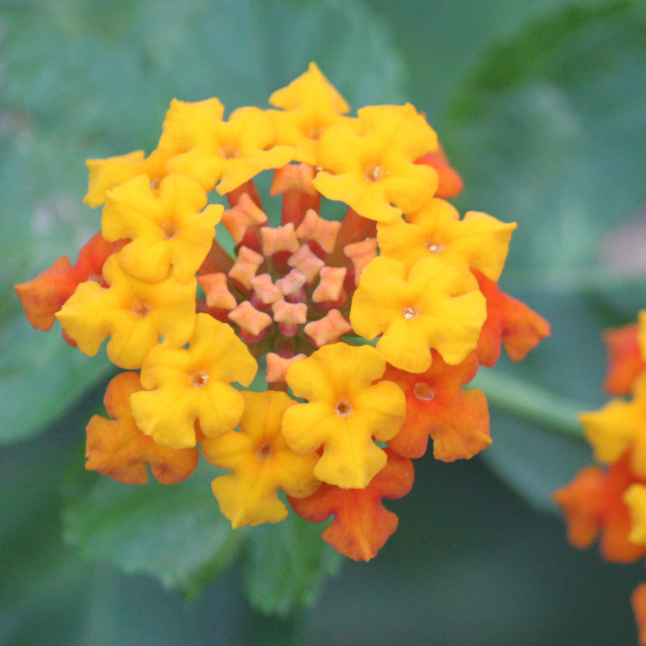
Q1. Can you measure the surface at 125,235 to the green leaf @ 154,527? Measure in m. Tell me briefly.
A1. Roughly 0.03 m in a straight line.

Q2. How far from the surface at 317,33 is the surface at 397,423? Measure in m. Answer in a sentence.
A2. The distance is about 0.05 m.

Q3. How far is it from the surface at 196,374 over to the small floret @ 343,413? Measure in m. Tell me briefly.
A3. approx 0.01 m

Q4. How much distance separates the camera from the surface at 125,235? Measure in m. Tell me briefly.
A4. Close to 0.07 m.

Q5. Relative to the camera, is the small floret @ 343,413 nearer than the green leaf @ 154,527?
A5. Yep

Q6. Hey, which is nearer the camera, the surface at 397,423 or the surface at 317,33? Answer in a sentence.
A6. The surface at 397,423 is the nearer one.

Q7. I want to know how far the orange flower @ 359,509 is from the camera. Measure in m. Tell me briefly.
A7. 0.07 m from the camera.

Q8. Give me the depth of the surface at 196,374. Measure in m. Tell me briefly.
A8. Looks like 0.07 m.

